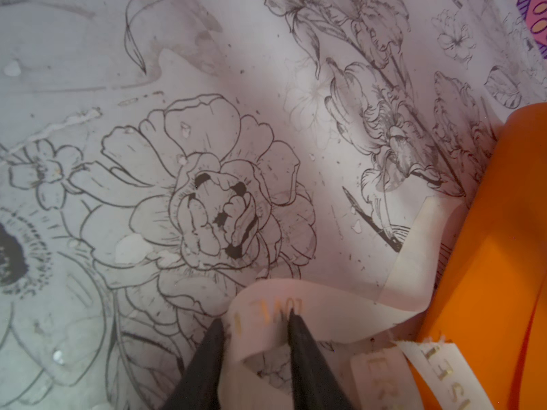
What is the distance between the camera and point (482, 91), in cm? ~23.4cm
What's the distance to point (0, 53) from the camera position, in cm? ~8.0cm
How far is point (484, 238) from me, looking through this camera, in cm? ~15.0cm
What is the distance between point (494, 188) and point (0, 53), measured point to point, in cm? ~27.7cm
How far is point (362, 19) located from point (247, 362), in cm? ~22.1cm
